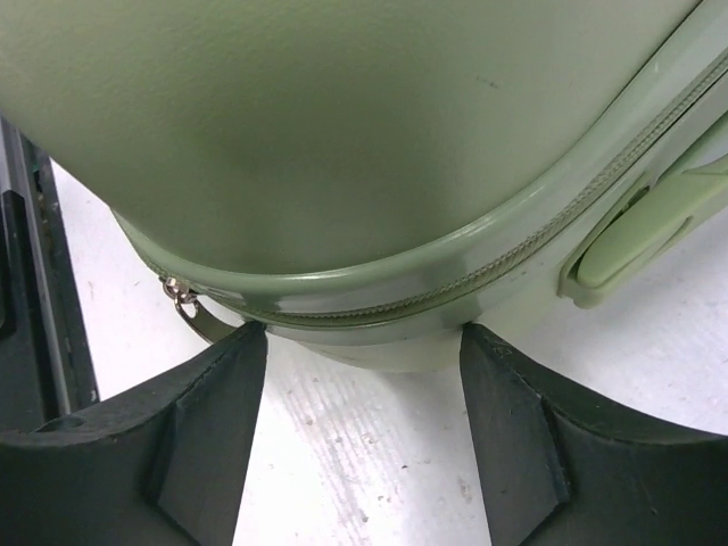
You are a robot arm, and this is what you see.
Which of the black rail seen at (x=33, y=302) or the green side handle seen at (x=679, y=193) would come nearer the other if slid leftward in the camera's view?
The green side handle.
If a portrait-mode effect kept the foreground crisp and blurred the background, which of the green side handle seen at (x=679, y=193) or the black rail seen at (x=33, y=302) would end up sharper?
The green side handle.
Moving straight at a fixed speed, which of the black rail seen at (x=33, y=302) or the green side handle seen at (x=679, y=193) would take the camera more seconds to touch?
The black rail.
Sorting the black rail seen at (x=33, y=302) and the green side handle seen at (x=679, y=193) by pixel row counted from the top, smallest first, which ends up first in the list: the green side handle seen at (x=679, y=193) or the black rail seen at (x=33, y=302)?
The green side handle.
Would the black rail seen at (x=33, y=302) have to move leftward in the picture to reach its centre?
No.
